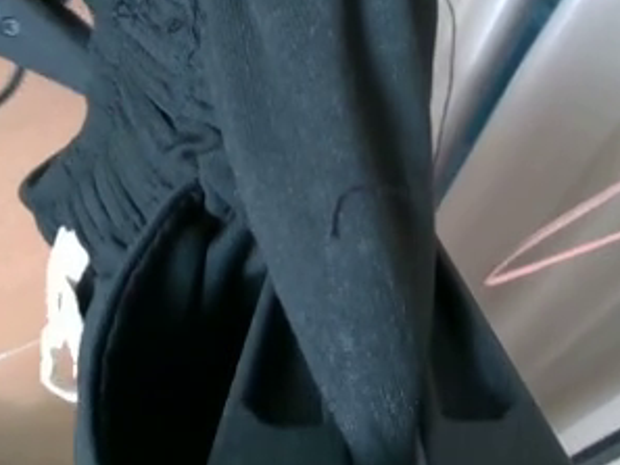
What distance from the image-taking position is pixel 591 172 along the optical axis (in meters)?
0.802

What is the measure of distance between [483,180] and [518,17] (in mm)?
254

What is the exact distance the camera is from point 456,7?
0.846m

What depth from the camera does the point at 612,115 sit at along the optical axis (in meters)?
0.741

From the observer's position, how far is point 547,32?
0.755 metres

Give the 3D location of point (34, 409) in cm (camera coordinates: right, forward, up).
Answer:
(-50.3, 121.9, -32.5)

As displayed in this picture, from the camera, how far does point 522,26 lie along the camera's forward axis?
77.9cm

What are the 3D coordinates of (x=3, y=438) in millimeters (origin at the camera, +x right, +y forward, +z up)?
(-544, 1180, -368)

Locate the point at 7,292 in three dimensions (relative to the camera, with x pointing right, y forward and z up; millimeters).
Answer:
(-600, 1327, -121)

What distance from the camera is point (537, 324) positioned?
1.014 metres

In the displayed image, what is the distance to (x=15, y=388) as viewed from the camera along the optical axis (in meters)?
1.232

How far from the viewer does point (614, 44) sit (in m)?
0.698

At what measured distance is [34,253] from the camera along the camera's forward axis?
138.1cm
